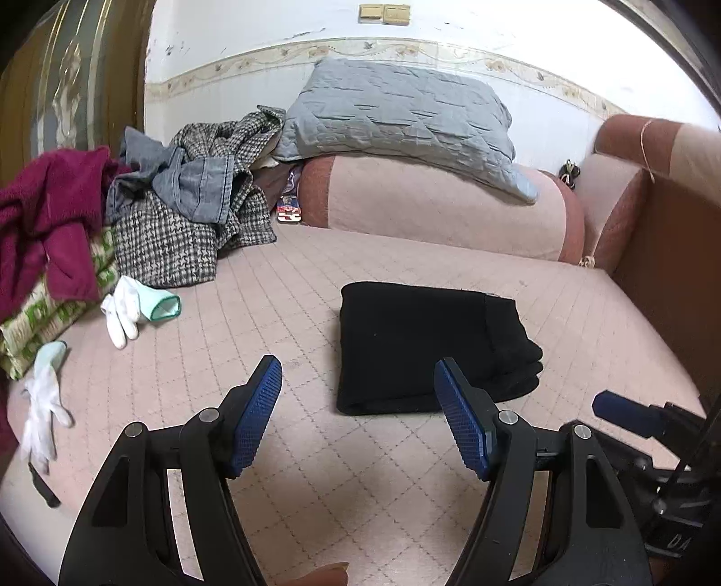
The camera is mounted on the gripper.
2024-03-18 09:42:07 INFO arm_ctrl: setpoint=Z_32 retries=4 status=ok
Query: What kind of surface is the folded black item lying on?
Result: A pink quilted bed or sofa
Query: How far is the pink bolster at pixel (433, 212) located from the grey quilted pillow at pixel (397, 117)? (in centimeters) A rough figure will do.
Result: 24cm
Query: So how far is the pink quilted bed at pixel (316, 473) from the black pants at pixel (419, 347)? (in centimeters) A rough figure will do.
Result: 14cm
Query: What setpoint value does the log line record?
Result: The log line records a setpoint of Z_32.
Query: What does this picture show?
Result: A black two-jawed gripper with blue pads is in front of a folded black cloth item on a pink quilted surface, with a pillow, heaped clothes and white gloves around it.
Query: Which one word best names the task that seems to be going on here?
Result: Folding
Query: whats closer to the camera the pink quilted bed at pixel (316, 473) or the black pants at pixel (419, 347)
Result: the pink quilted bed
